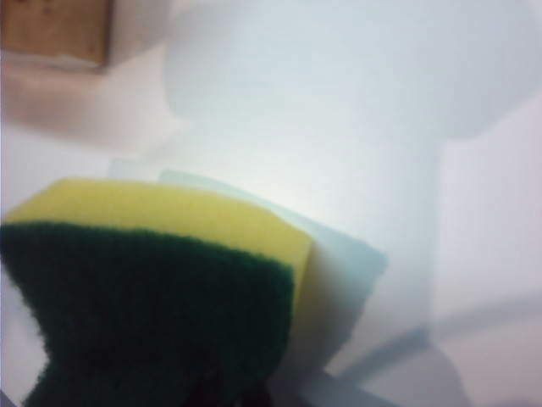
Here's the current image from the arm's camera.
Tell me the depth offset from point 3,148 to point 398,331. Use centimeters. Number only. -6.0
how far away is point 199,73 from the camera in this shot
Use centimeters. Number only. 8.8
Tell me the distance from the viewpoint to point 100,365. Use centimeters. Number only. 9.5
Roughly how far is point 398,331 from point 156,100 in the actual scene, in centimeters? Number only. 7.6
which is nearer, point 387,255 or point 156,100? point 387,255
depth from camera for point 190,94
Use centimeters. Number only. 9.0
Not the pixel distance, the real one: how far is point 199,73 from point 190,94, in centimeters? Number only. 0.5
